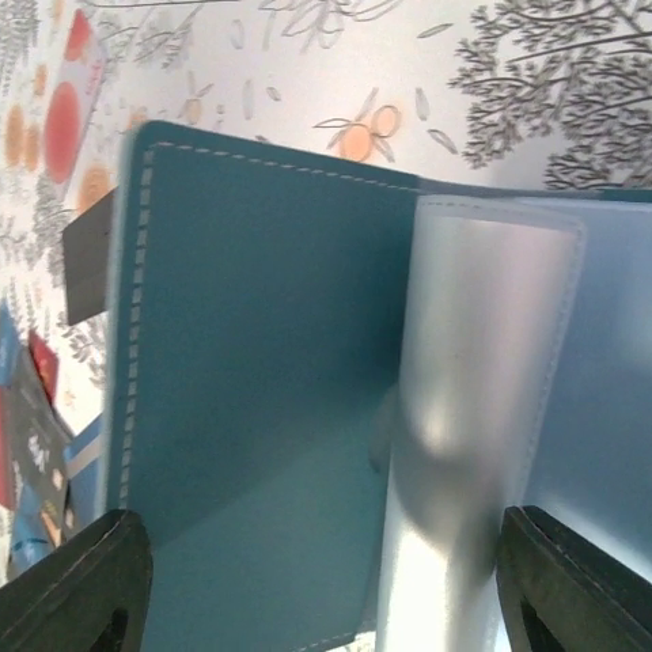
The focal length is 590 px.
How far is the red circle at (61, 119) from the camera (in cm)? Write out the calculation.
True span ≈ 5.3 cm
Edges: (58, 182), (63, 83)
Apparent span = √((63 − 58)² + (182 − 83)²) = 99 px
Distance = focal length × true span ÷ apparent span = 590 × 5.3 ÷ 99 = 31.6 cm
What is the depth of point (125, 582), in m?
0.09
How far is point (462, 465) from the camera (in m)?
0.10
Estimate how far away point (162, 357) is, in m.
0.09
